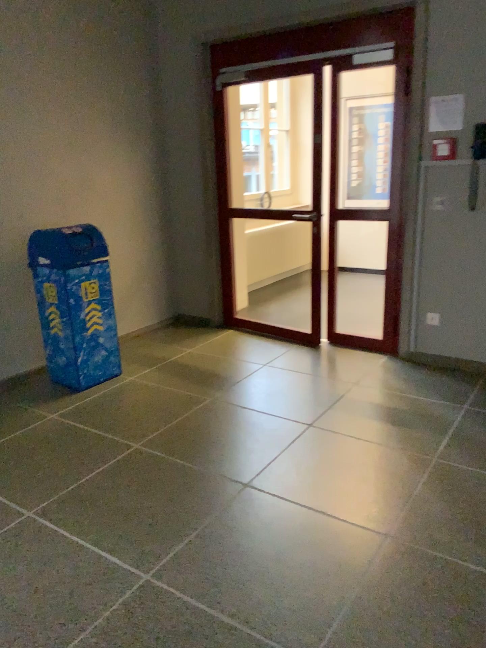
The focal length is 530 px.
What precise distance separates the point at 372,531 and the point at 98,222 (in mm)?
3169

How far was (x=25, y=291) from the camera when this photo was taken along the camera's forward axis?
3.84 metres

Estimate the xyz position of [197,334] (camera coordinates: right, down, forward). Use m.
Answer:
(-0.40, 0.15, 4.77)

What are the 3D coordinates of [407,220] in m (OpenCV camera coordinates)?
(1.17, -0.68, 3.78)

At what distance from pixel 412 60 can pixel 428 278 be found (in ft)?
4.74

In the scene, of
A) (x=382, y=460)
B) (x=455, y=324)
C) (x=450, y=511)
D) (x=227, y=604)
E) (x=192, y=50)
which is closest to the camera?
(x=227, y=604)

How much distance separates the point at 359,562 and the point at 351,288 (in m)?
2.95

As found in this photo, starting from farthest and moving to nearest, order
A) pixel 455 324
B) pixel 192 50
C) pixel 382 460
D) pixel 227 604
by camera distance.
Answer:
pixel 192 50 → pixel 455 324 → pixel 382 460 → pixel 227 604

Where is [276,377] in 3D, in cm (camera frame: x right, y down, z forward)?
(24, 43, 378)

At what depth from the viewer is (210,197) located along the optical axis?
4707mm

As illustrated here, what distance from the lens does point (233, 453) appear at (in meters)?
2.82

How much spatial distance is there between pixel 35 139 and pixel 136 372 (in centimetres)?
179

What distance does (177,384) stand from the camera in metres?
3.72

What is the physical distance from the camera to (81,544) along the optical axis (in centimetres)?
217

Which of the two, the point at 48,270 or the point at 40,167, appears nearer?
the point at 48,270

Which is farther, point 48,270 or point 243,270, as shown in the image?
point 243,270

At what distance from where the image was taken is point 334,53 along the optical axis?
378 cm

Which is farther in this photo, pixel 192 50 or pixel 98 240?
pixel 192 50

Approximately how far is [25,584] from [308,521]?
1.13 metres

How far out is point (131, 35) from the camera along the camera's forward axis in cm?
432

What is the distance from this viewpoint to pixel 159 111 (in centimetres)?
466

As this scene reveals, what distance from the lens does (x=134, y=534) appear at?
7.30 feet

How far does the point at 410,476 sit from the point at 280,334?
7.19ft
